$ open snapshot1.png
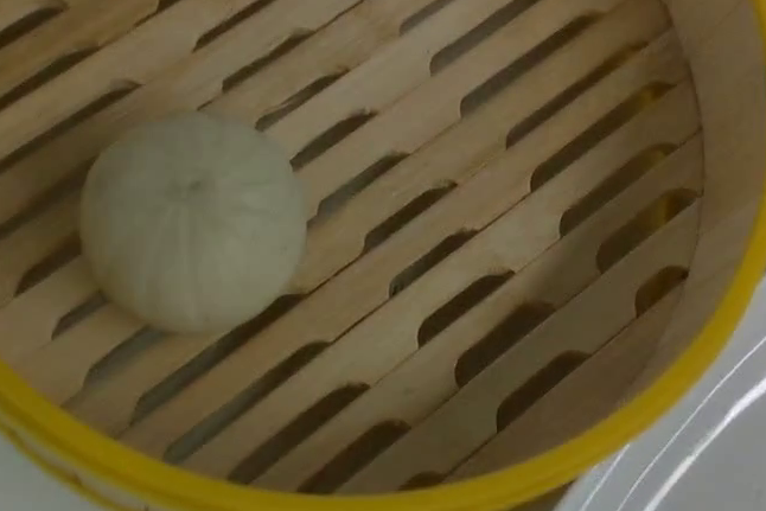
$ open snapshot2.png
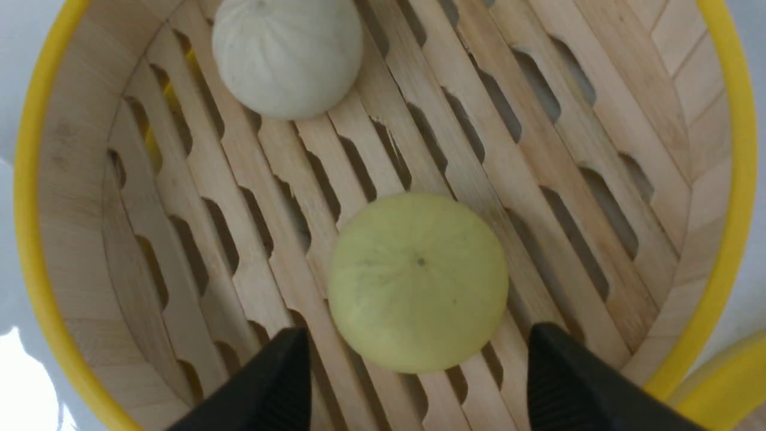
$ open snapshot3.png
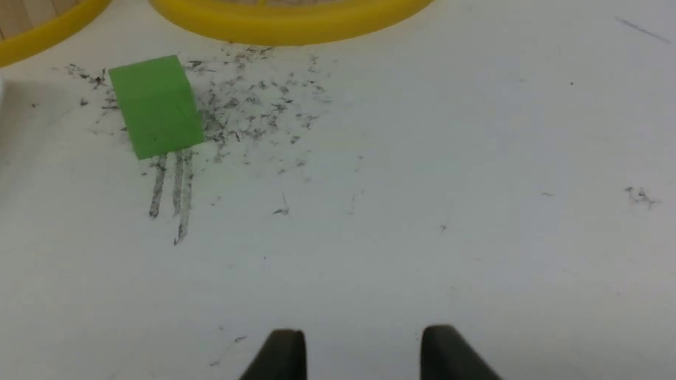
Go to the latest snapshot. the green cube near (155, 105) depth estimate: 32.5 centimeters
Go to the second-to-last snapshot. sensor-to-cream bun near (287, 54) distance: 17.8 centimeters
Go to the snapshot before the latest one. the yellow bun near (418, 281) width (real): 5.5 centimeters
